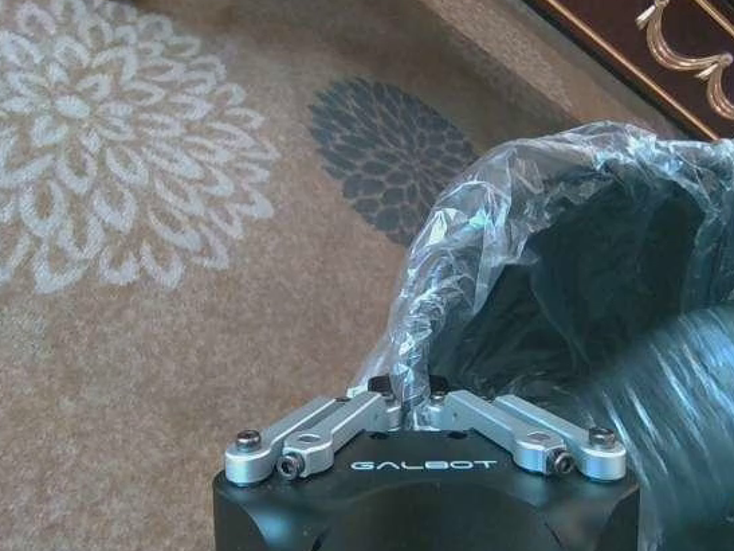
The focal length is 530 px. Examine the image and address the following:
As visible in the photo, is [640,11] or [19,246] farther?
[640,11]

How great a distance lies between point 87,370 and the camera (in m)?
0.428

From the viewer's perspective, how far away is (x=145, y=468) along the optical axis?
41.4 centimetres

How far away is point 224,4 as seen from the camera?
2.569ft

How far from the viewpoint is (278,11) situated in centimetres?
85.2

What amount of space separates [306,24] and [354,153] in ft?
0.924

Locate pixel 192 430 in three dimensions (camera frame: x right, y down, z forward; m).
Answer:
(-0.146, 0.130, 0.447)

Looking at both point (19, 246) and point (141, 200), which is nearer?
point (19, 246)

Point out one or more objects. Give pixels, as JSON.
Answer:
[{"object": "plastic liner", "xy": [579, 217]}]

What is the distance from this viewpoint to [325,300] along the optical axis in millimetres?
594

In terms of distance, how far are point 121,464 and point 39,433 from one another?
6.1 centimetres

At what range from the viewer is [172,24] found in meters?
0.697

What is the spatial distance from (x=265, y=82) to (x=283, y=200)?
20.9cm

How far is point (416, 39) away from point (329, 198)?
1.859 feet

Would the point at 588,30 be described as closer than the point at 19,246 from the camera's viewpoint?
No

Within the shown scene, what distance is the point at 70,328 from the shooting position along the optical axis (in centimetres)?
43.7

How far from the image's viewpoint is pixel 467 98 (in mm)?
1059

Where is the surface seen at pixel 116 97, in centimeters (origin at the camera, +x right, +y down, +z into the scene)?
(-27.8, -19.7, 58.4)
